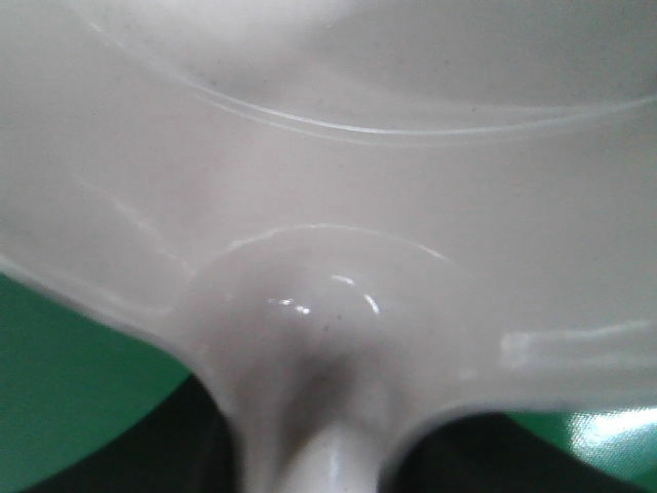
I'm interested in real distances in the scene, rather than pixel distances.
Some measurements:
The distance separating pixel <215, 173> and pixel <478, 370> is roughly 0.07 m.
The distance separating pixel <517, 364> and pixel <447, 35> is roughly 0.07 m.
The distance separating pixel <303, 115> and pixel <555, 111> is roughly 0.05 m.
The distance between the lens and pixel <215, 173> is 0.11 m.
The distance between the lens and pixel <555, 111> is 0.11 m.
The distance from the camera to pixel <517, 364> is 0.11 m.
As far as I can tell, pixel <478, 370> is 0.10 m from the camera.
